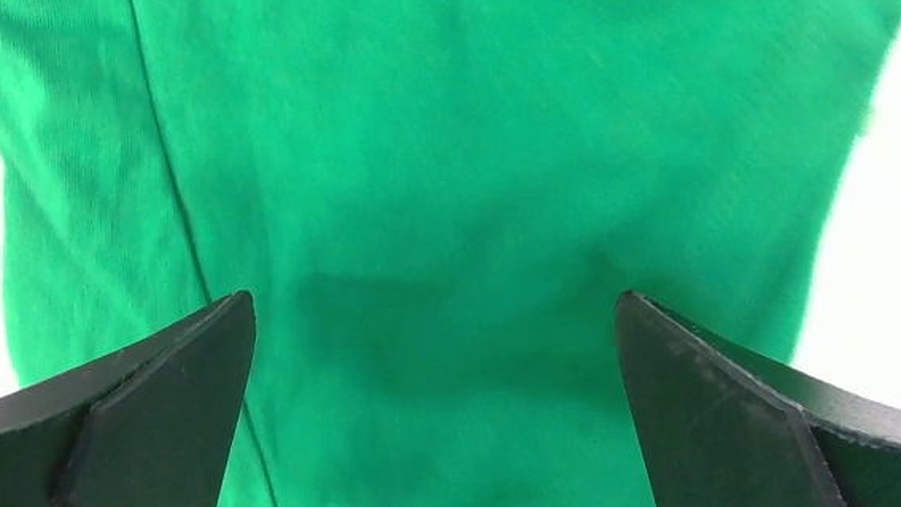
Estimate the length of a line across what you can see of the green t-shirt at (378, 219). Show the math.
Actual size ≈ 21.6 cm
Opposite edges: (7, 219), (823, 219)
Size in the image = 823 - 7 = 816 px
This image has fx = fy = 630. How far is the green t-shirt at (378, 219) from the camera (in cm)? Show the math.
Distance = focal length * actual size / size in the image = 630 * 21.6 / 816 = 16.7 cm
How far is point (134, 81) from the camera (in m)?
0.17
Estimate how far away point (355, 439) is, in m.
0.17
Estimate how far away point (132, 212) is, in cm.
17.1
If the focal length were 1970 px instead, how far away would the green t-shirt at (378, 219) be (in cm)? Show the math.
Distance = focal length * actual size / size in the image = 1970 * 21.6 / 816 = 52.1 cm
